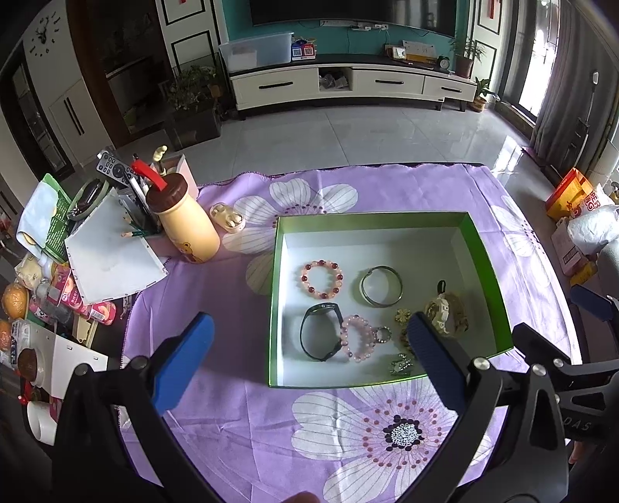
Operator: In terms of distance from the camera, does the spot at pixel 460,327 exceed the spot at pixel 189,283? Yes or no?
Robot: No.
Operator: Kindly provide the distance between the spot at pixel 460,327 and the spot at pixel 133,333. Tell me briefly.
Robot: roughly 48.7 cm
Operator: How long would a straight line from the spot at pixel 458,351 to the spot at pixel 189,283 be? Tell me briefly.
Robot: 36.2 cm
Operator: Is distance camera to the spot at pixel 458,351 smaller than 2.9 cm? Yes or no?
Robot: No.
Operator: What's the depth to the spot at pixel 133,333? Tell me briefly.
Robot: The depth is 28.5 cm.
Operator: Camera-to-spot at pixel 238,136 range? Tell me briefly.
Robot: Looks like 144.6 cm.
